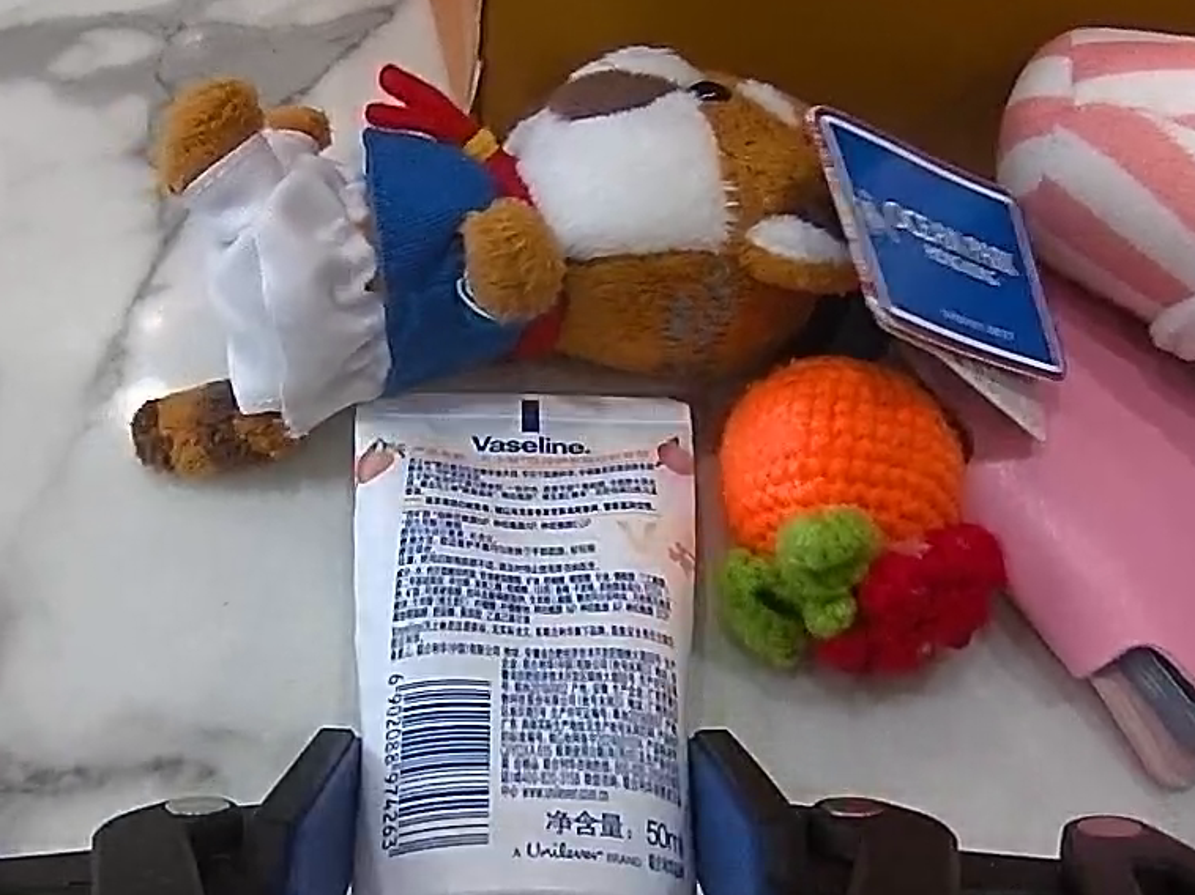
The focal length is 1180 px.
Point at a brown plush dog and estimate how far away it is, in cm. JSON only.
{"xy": [644, 224], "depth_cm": 17.5}
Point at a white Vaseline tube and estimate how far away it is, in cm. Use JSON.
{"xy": [528, 538], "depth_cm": 13.9}
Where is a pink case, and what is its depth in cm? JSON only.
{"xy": [1151, 523], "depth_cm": 18.7}
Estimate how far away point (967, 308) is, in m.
0.177
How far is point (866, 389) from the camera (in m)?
0.182
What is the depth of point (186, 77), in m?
0.265
